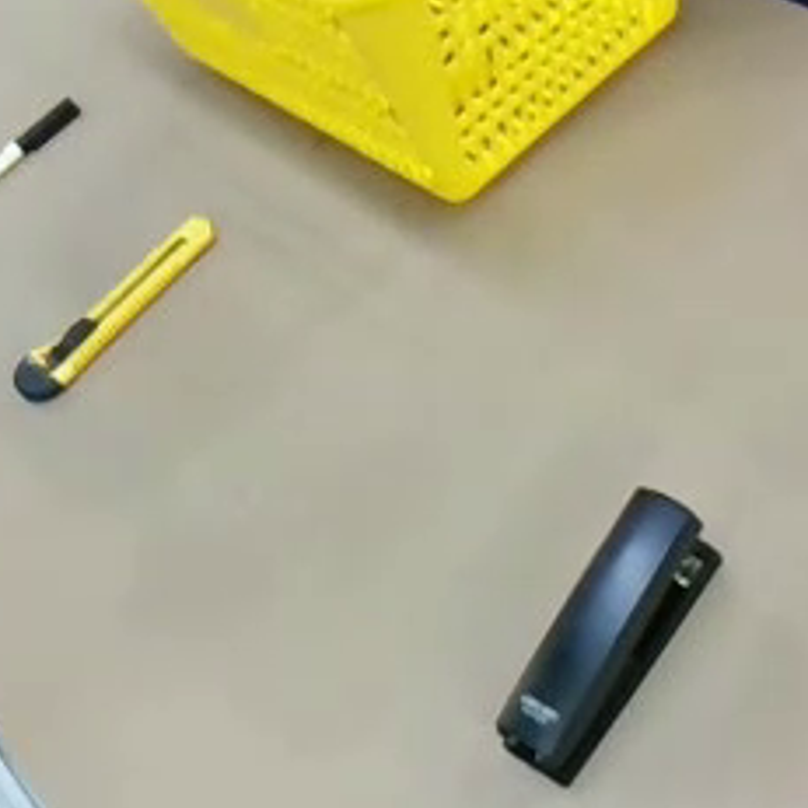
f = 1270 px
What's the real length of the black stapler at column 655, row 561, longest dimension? About 0.115 m, I think.
